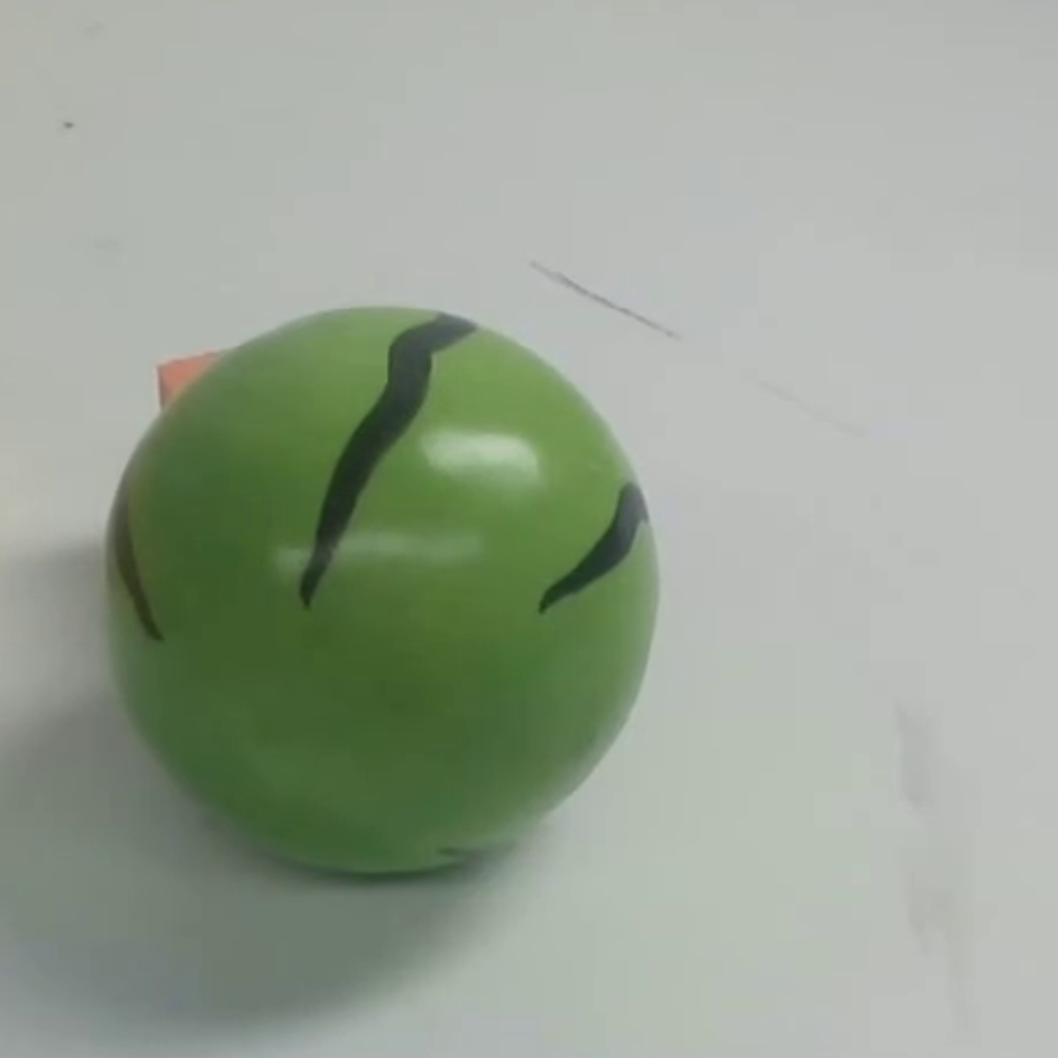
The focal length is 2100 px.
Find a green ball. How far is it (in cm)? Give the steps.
Location: (383, 548)
Edges: (381, 309), (381, 873)
Span in pixels = 873 - 309 = 564 px
Physical span ≈ 7.4 cm
Depth = focal length × physical span / span in pixels = 2100 × 7.4 / 564 = 27.6 cm
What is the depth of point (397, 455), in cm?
25.7
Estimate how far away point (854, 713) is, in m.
0.326
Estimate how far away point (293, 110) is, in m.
0.485
